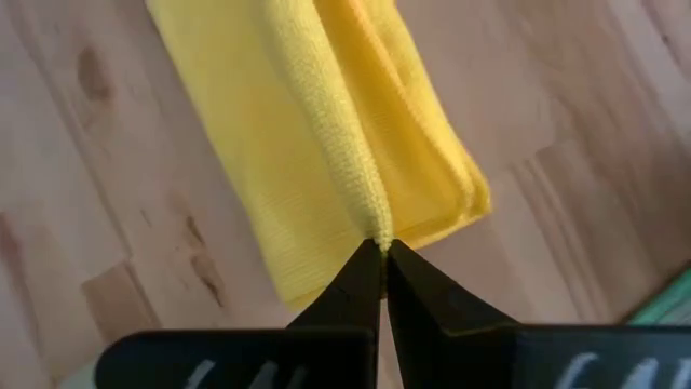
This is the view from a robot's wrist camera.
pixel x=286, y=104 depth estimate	0.160 m
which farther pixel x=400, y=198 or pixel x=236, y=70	pixel x=236, y=70
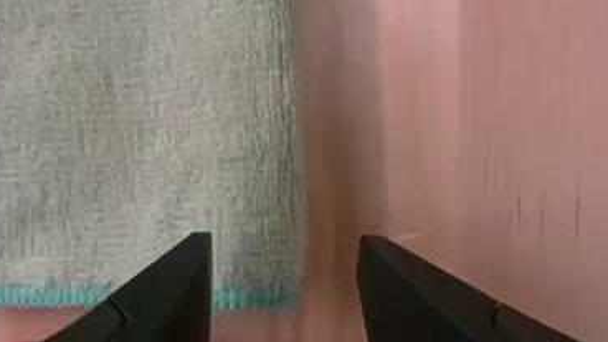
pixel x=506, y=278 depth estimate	0.131 m
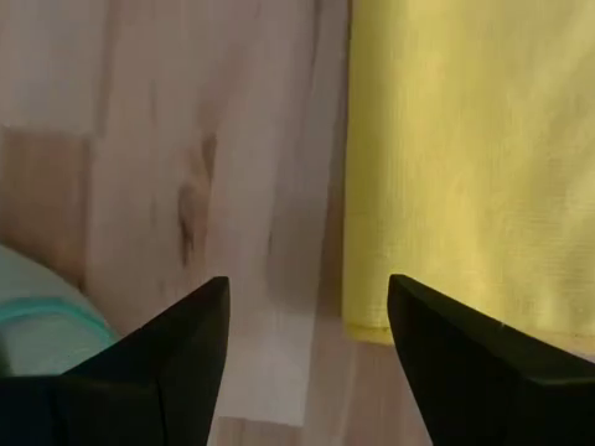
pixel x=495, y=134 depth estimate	0.153 m
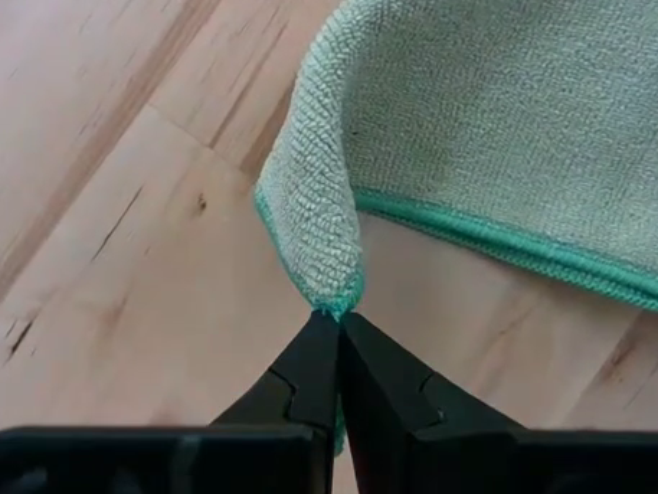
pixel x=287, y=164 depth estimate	0.122 m
